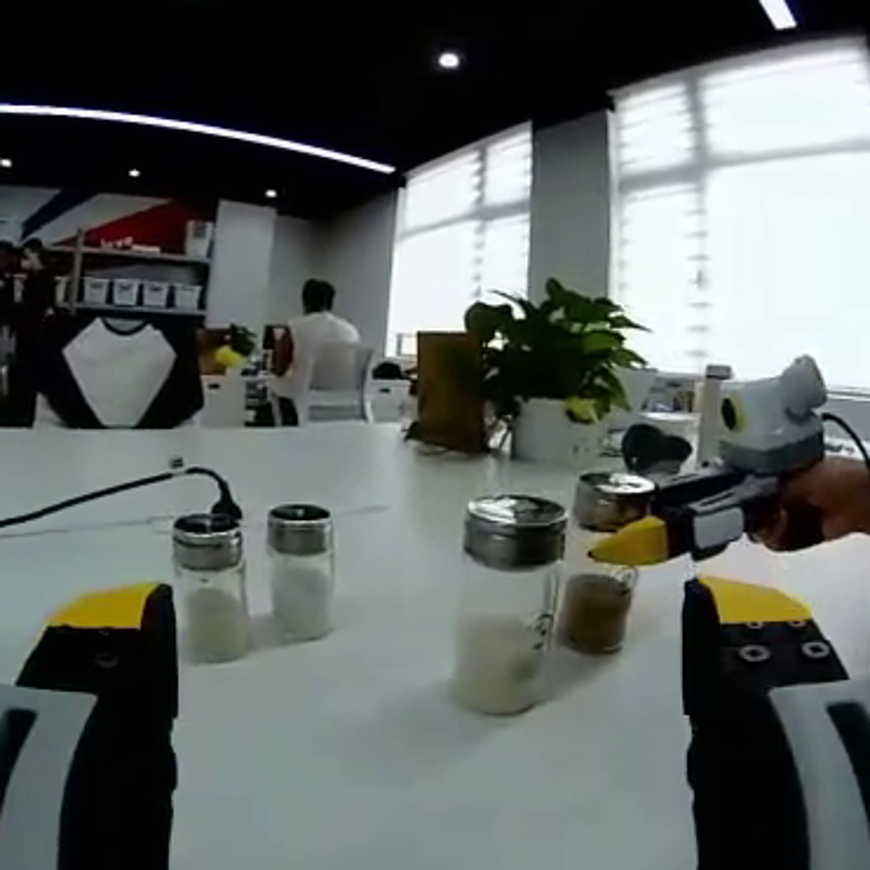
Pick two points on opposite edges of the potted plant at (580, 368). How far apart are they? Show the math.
True size ~ 31.7 cm
Edge pixels: (481, 391), (636, 355)
Size in pixels = sqrt((636 - 481)**2 + (391 - 355)**2) = 159 px
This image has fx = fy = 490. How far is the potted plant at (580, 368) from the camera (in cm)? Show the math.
Depth = focal length * true size / size in pixels = 490 * 31.7 / 159 = 97.7 cm
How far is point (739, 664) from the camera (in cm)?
6.3
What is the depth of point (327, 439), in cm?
107.3
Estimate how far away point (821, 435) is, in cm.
25.8
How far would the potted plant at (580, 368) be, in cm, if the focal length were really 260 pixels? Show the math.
Depth = focal length * true size / size in pixels = 260 * 31.7 / 159 = 51.8 cm
